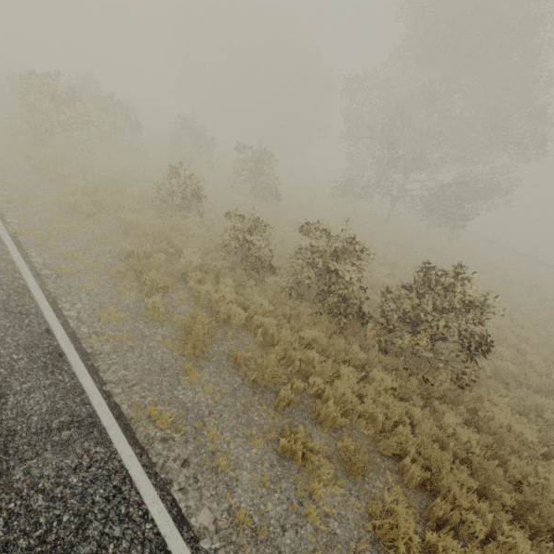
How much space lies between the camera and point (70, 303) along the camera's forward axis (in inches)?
250

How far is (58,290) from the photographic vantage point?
21.6 ft

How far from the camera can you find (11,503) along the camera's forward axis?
322 cm

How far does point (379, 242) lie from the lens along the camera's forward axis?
19.6 meters

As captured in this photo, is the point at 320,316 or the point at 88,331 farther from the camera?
the point at 320,316

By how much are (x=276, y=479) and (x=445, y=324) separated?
16.8 feet

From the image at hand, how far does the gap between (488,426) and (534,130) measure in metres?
21.1

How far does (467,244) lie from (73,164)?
32799mm

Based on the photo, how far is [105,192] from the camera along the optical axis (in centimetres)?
1210

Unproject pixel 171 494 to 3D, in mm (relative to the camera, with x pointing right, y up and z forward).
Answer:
(-1404, -2895, 3928)

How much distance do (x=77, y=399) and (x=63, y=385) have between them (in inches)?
14.2

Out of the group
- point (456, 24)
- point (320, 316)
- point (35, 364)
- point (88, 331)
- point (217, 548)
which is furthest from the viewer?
point (456, 24)

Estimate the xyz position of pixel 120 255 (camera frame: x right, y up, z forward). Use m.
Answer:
(-4.55, 0.64, 8.54)

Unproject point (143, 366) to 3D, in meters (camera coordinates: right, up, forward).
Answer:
(-2.53, -1.70, 5.59)

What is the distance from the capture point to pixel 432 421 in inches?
266

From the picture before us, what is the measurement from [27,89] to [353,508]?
20.3 metres

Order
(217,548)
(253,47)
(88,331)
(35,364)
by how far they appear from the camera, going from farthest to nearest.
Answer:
(253,47) → (88,331) → (35,364) → (217,548)

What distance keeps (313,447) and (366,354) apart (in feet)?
11.4

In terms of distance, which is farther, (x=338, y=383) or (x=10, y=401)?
(x=338, y=383)

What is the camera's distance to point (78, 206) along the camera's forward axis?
10.2 metres

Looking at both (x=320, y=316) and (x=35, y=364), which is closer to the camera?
(x=35, y=364)
